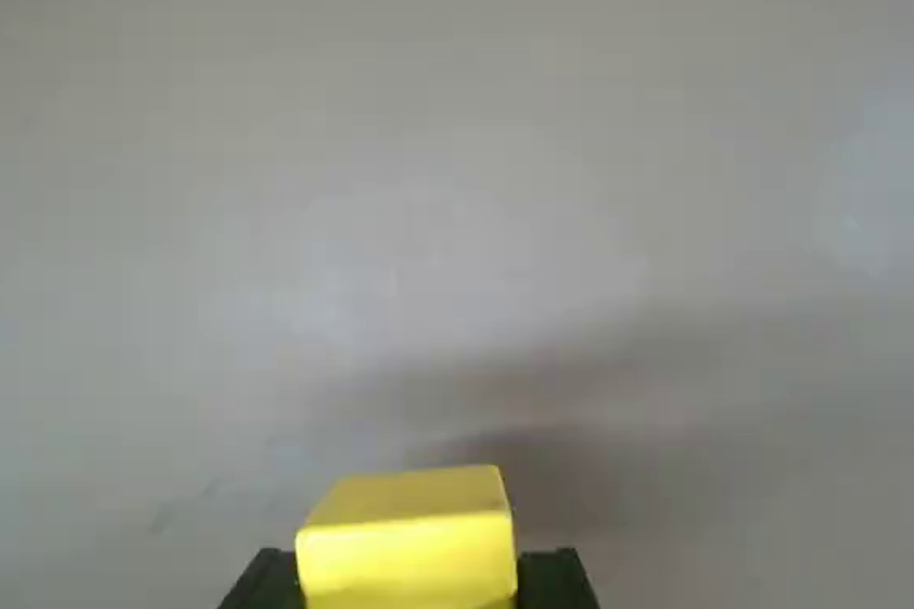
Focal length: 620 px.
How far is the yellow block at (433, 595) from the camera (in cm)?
12.5
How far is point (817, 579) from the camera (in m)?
0.309
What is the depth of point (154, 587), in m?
0.317
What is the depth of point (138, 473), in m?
0.311
